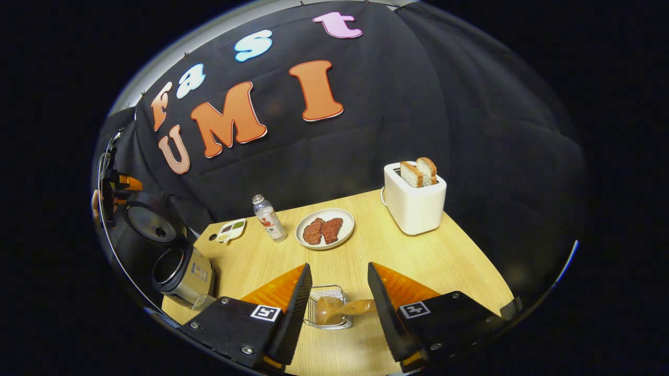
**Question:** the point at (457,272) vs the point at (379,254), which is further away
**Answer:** The point at (379,254).

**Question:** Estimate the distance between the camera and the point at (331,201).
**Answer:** 726 millimetres.

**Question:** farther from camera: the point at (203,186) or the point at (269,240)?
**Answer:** The point at (203,186).

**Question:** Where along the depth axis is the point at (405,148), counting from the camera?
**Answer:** 644 millimetres.

